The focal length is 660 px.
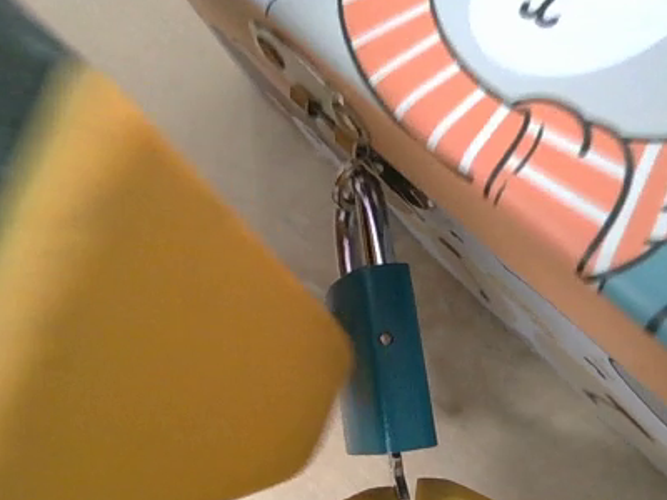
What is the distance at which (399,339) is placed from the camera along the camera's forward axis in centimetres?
8.5

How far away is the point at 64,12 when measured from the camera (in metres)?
0.218

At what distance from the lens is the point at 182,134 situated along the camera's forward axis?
6.96 inches

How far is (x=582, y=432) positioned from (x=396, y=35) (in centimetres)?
7.9

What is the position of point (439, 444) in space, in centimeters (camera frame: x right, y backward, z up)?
(2.0, -11.8, -3.6)

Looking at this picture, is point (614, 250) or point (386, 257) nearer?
point (614, 250)

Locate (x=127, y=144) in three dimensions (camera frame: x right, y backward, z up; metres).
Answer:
(-0.013, -0.044, 0.007)

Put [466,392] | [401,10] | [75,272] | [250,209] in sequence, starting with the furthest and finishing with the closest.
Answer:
[250,209], [466,392], [401,10], [75,272]

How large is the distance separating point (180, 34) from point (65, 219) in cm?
16.4

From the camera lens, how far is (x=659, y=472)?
0.102m

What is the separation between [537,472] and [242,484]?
67 mm

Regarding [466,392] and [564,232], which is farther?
[466,392]

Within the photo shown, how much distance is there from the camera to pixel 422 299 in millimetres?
131

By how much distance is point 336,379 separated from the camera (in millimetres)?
70

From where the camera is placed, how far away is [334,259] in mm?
143

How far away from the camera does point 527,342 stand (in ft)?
0.375

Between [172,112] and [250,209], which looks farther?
[172,112]

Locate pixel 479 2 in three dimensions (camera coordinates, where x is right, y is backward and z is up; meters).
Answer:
(0.014, -0.062, 0.023)

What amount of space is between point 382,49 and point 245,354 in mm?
32

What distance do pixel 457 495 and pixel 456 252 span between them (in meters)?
0.036

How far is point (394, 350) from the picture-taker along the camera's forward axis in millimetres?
84

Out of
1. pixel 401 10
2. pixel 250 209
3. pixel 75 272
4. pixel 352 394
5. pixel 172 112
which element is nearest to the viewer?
pixel 75 272

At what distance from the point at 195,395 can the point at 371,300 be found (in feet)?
0.123
